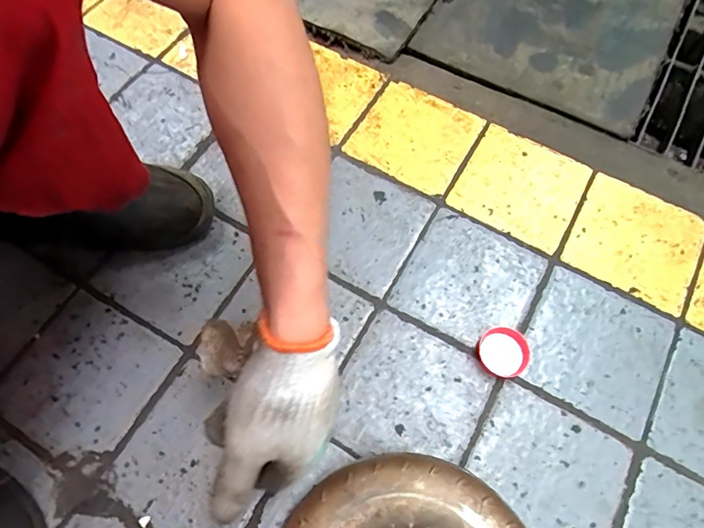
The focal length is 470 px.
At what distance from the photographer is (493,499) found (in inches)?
15.28

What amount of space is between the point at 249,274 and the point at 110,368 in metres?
0.176

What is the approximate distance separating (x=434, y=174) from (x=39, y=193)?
42.8cm

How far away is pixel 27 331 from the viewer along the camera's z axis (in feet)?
1.740

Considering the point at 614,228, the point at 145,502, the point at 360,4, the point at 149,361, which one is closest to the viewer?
the point at 145,502

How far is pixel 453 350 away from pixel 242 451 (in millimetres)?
271

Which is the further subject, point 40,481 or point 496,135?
point 496,135

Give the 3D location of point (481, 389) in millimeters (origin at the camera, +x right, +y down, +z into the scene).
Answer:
(139, 135, 496)

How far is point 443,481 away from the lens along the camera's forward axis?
0.388 meters

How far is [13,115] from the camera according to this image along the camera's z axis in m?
0.278

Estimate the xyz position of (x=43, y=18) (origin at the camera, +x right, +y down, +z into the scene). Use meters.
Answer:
(-0.149, -0.118, 0.230)

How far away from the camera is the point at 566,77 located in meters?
0.710

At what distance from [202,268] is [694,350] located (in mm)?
568

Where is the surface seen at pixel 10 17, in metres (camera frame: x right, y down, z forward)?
(-0.156, -0.113, 0.219)

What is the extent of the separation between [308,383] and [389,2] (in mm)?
647

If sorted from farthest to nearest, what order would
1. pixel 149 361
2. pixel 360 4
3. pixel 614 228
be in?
pixel 360 4 → pixel 614 228 → pixel 149 361

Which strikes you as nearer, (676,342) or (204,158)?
(676,342)

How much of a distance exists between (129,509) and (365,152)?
47.6 cm

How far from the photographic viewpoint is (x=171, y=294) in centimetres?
54.5

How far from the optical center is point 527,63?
2.356 ft

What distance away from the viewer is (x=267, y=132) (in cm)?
29.3

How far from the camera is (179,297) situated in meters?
0.543

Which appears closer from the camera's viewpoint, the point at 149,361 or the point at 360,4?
the point at 149,361
